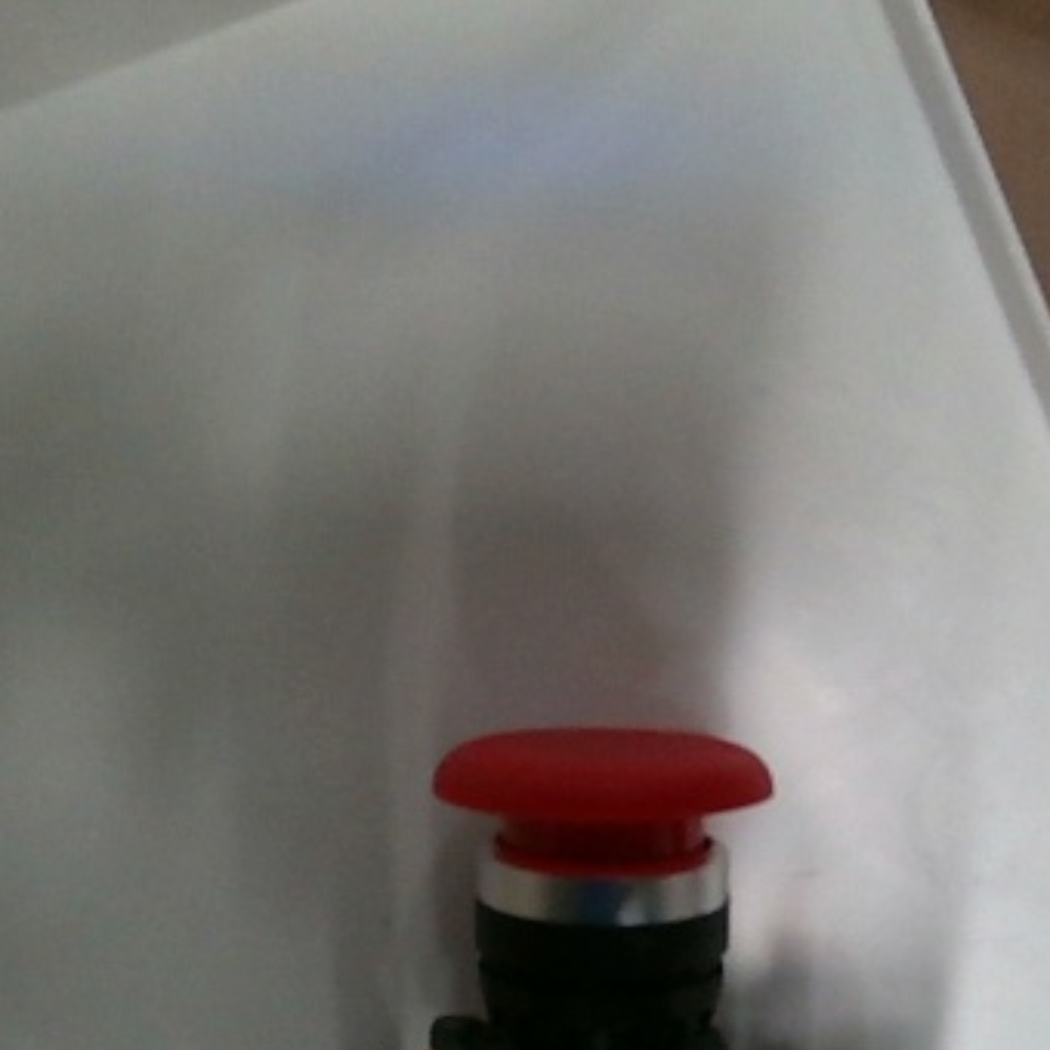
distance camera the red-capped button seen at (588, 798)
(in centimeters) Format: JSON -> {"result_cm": 13.3}
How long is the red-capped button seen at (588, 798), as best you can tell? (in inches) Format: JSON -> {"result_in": 1.4}
